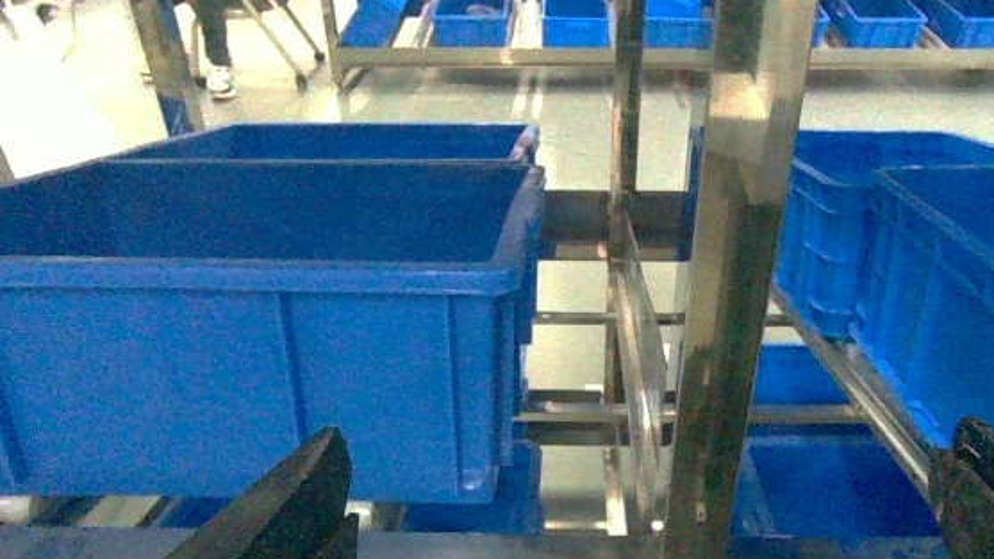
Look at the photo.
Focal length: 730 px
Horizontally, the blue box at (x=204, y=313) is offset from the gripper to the left.
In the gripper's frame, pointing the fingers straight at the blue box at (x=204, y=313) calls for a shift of 23.6 cm left and 17.0 cm down.
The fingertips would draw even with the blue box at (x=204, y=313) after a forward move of 28.6 cm.
